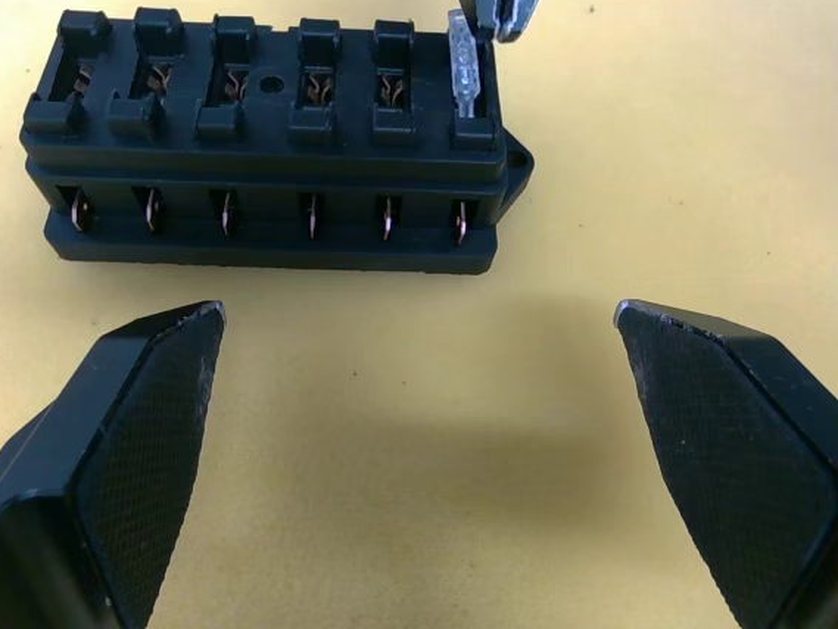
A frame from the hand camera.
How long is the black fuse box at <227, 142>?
~101 mm.
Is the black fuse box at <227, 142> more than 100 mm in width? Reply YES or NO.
NO.
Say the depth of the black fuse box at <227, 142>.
~103 mm.
